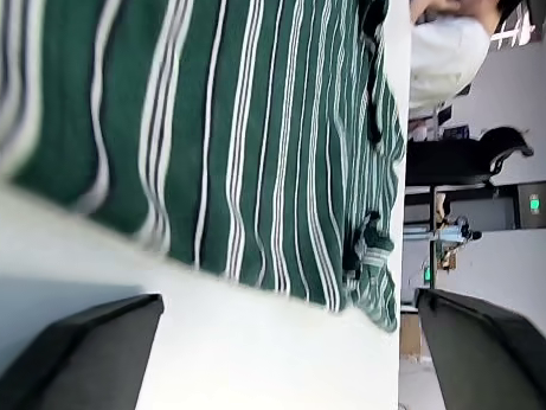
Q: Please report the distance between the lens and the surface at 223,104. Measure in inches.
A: About 5.3 in
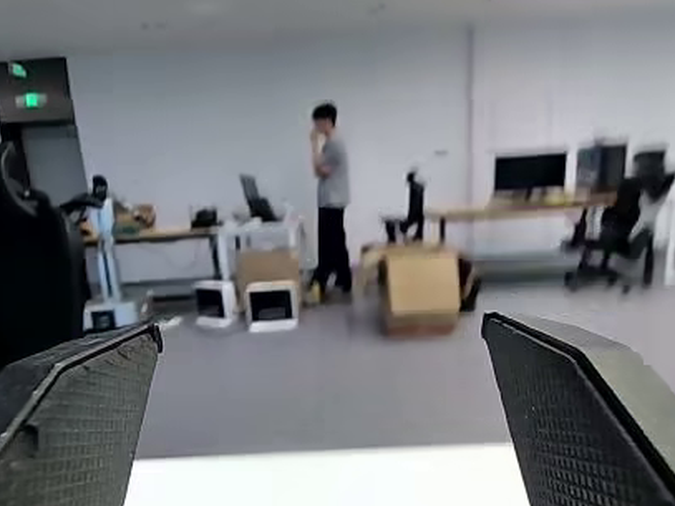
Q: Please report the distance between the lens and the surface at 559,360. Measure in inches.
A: About 2.9 in
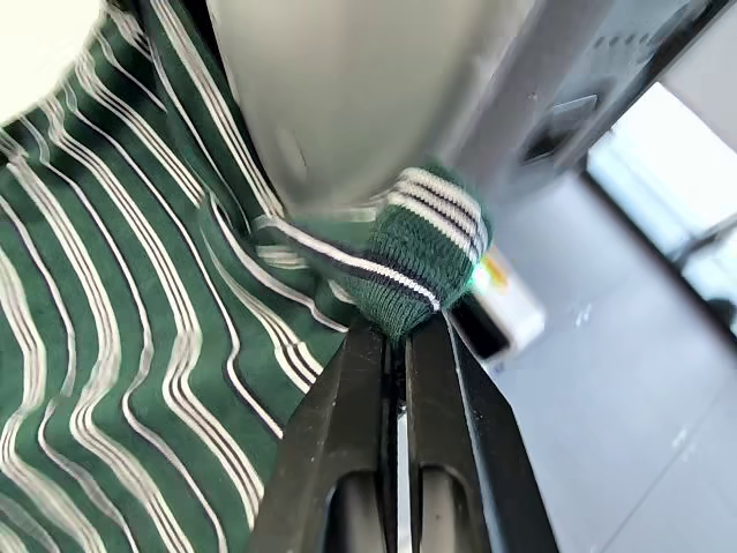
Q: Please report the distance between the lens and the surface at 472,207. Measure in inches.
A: About 3.2 in
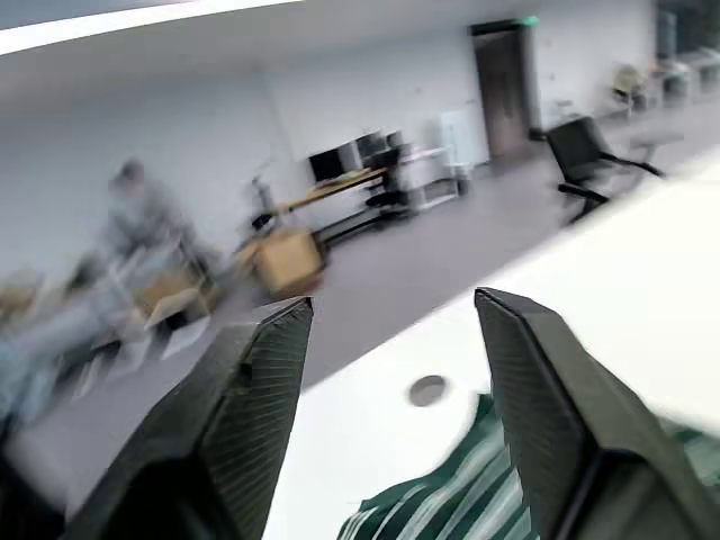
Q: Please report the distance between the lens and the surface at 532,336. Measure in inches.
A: About 2.6 in
